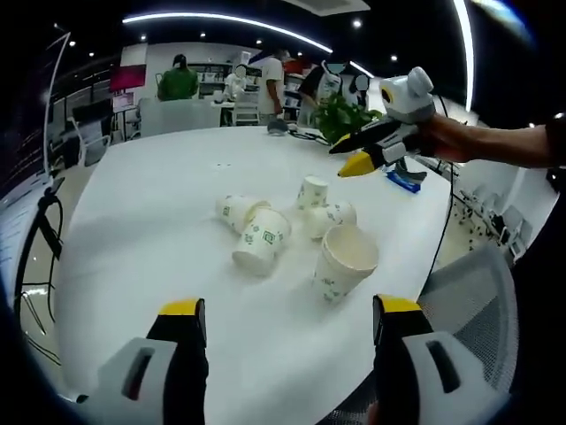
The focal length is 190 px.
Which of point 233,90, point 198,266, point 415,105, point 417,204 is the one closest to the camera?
point 415,105

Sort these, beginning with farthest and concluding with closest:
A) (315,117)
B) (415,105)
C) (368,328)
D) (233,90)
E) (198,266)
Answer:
(233,90), (315,117), (198,266), (368,328), (415,105)

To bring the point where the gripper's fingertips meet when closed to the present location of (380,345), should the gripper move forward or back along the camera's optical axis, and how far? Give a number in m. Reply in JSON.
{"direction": "back", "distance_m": 0.063}

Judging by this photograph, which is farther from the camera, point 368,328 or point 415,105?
point 368,328

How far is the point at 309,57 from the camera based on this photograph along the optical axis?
4313mm

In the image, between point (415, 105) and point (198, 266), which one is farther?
point (198, 266)

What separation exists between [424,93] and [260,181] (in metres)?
0.45

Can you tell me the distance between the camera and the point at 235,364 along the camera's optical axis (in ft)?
0.51

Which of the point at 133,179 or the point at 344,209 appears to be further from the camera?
the point at 133,179

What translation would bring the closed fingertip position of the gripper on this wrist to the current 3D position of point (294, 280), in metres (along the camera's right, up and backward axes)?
(0.014, -0.054, -0.151)

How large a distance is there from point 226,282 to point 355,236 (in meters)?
0.19

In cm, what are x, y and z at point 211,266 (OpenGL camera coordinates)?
(-11.6, -8.4, -26.4)

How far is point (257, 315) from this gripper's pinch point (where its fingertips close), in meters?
0.13

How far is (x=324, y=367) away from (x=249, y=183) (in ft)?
1.45

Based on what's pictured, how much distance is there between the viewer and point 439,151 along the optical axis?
0.22m

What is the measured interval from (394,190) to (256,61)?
554.0 cm

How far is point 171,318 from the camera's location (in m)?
0.07

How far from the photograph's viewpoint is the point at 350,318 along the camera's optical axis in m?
0.23

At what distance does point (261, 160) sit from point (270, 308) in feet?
1.73

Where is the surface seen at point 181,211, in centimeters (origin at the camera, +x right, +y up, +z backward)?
(-22.2, 0.3, -35.0)

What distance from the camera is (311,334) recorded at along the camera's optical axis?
20.6cm

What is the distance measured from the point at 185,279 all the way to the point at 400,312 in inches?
10.51

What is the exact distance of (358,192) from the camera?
579 mm

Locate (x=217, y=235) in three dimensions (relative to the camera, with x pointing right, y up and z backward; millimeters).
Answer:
(-125, -41, -321)

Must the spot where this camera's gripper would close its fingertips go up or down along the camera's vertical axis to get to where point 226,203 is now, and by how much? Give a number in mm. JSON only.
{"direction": "up", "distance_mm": 67}

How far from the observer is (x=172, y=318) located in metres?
0.07

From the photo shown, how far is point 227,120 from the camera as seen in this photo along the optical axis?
2683 mm
